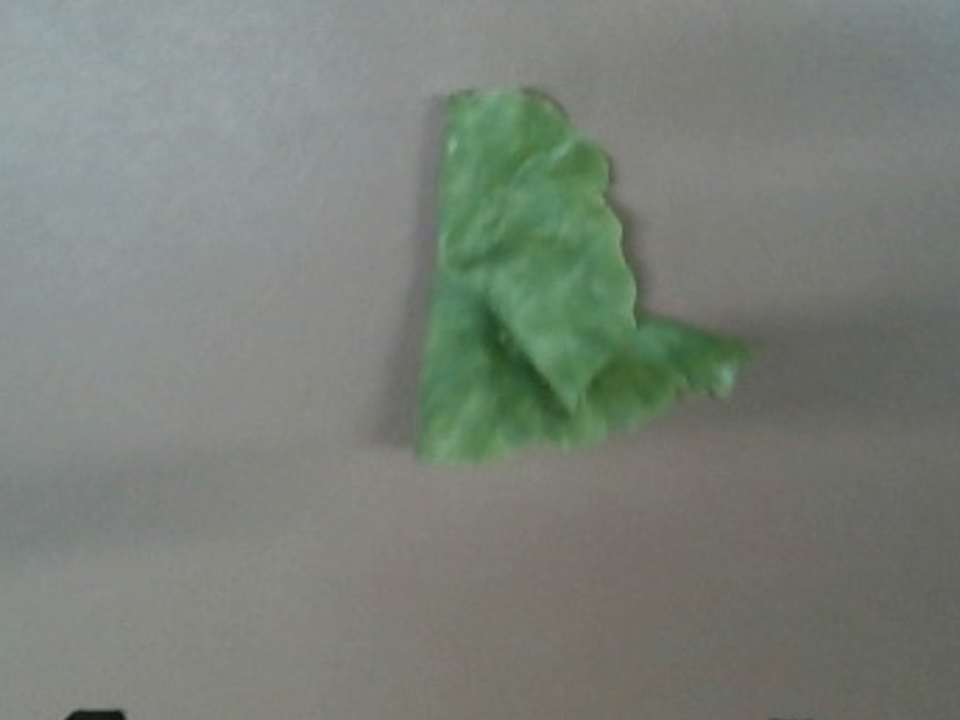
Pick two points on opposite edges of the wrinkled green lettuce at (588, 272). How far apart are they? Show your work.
Real size ≈ 9.2 cm
Edges: (578, 445), (596, 147)
Size in the image = sqrt((596 - 578)^2 + (445 - 147)^2) = 299 px
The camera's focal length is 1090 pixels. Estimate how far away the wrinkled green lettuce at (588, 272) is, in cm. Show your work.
Distance from the camera = focal length * real size / size in the image = 1090 * 9.2 / 299 = 33.5 cm
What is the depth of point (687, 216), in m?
0.338
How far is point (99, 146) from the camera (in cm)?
32.8
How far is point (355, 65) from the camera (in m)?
0.324
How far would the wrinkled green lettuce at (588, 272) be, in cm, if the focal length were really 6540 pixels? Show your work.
Distance from the camera = focal length * real size / size in the image = 6540 * 9.2 / 299 = 201.2 cm
